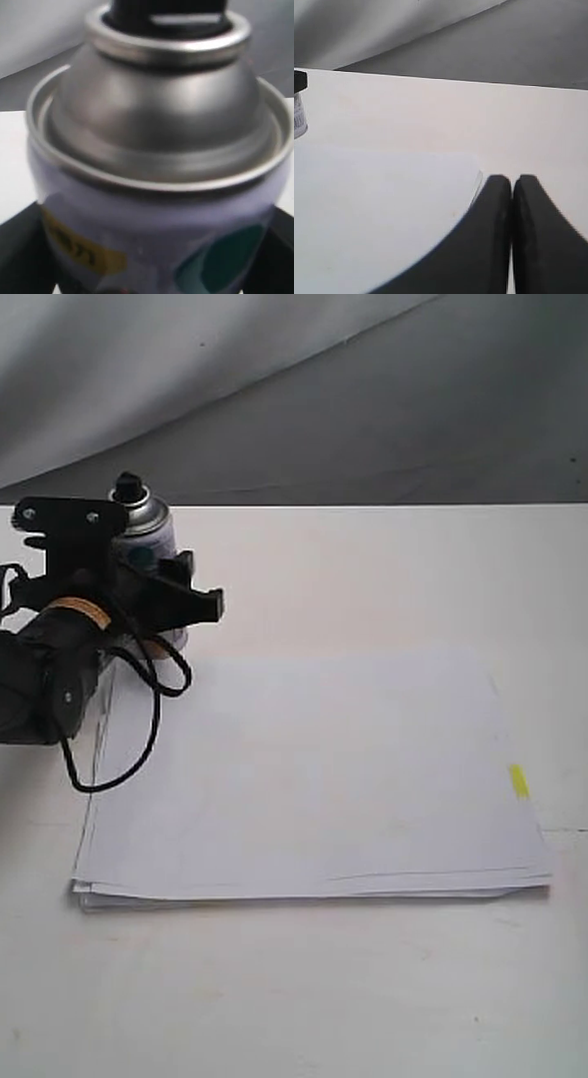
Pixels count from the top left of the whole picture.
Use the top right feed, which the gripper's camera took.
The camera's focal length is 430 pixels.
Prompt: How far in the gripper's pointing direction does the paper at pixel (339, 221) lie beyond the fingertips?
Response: approximately 25.1 centimetres

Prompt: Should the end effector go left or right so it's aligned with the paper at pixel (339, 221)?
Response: left

